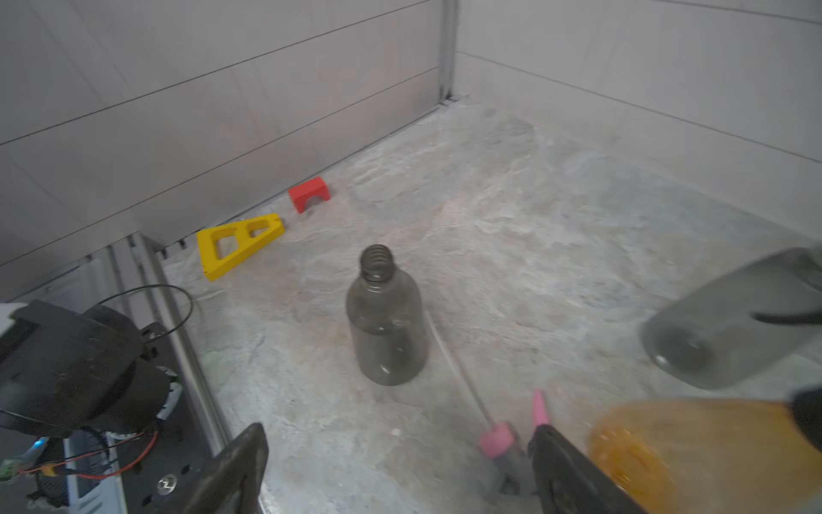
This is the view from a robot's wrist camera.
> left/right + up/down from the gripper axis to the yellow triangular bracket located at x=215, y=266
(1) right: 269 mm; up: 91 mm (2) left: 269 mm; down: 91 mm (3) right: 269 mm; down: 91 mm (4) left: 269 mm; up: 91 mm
2
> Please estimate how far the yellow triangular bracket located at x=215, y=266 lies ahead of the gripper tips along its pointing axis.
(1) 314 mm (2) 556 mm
1
